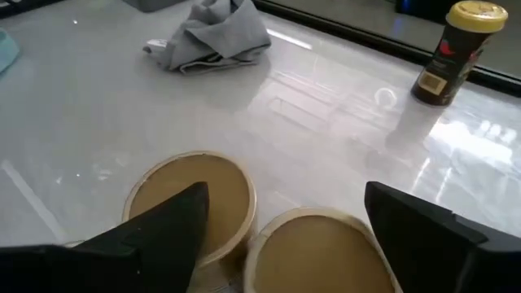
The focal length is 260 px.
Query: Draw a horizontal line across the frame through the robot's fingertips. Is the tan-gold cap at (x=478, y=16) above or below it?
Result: Above.
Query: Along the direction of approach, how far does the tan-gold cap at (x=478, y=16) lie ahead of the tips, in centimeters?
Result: 19.4 centimeters.
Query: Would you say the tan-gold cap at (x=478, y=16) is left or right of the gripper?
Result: Right.
